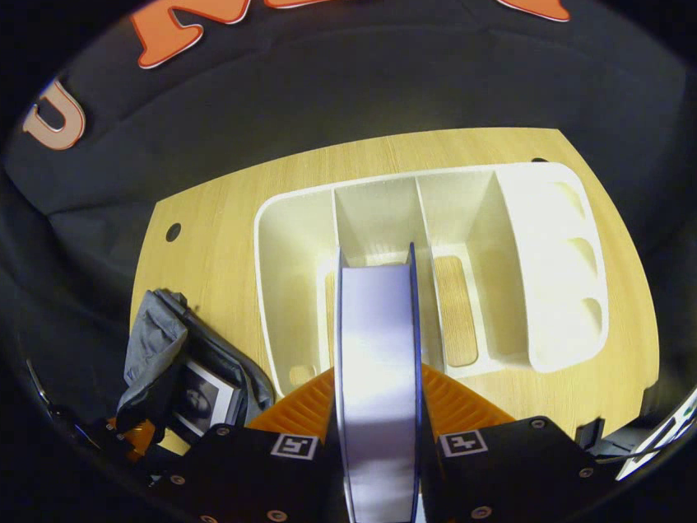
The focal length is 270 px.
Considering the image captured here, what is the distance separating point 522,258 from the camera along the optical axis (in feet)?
0.641

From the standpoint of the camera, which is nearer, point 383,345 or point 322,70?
point 383,345

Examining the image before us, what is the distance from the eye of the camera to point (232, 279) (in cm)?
46.3

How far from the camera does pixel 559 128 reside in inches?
15.82

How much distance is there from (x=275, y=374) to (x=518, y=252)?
0.261 metres

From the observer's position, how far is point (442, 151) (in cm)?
45.9

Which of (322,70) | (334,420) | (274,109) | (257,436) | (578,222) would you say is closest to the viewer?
(257,436)

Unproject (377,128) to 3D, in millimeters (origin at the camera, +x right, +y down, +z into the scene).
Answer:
(53, -307, 470)

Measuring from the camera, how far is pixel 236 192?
1.834 feet

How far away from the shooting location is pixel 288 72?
305 mm

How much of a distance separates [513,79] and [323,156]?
1.429 feet

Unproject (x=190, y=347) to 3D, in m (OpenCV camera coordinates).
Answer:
(-0.295, 0.177, 0.399)

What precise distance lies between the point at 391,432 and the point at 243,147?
59.1 cm

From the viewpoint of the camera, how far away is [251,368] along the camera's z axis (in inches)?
14.75

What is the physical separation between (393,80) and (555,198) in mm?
334

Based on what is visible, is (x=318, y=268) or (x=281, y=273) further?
(x=318, y=268)

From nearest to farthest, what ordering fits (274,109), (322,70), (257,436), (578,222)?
(257,436) < (578,222) < (322,70) < (274,109)

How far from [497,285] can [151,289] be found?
71.1cm

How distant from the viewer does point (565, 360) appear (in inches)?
6.49

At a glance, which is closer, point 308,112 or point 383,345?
point 383,345

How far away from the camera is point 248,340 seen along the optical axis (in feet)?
1.335

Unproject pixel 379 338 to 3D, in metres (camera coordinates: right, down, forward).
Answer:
(0.013, 0.038, 0.111)

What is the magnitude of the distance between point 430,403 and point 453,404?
0.010m
